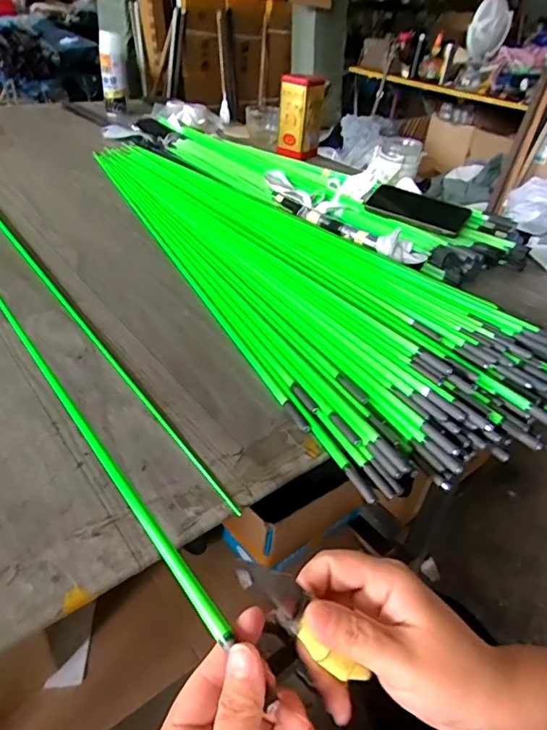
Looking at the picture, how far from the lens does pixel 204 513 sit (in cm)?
38.0

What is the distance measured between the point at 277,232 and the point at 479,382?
395 millimetres

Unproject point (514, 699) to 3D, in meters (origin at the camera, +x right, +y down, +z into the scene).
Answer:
(0.121, 0.168, 0.247)

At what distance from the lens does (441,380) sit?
0.47m

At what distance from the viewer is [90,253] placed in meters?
0.71

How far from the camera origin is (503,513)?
142.9cm

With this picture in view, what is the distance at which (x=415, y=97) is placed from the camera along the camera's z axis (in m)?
2.30

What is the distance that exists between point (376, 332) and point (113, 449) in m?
0.29

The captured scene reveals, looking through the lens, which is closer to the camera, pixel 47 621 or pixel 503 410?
pixel 47 621

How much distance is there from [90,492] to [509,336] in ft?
1.45

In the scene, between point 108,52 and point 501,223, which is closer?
point 501,223

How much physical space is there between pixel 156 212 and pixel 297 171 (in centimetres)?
30.1

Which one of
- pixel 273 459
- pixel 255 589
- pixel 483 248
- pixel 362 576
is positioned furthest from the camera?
pixel 255 589

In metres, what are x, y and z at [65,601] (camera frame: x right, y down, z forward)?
(-0.135, 0.153, 0.318)

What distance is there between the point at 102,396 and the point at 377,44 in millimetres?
2325

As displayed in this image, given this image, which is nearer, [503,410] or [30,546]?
[30,546]

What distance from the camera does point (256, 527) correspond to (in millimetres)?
909

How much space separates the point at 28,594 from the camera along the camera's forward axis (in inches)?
12.63

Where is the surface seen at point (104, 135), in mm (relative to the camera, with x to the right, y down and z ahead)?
(-399, -543, 1159)

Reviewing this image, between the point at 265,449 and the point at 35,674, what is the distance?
737 mm

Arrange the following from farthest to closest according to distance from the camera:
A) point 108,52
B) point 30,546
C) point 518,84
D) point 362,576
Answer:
point 518,84
point 108,52
point 30,546
point 362,576

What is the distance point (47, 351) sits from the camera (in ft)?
1.71

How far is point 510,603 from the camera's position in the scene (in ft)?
3.80
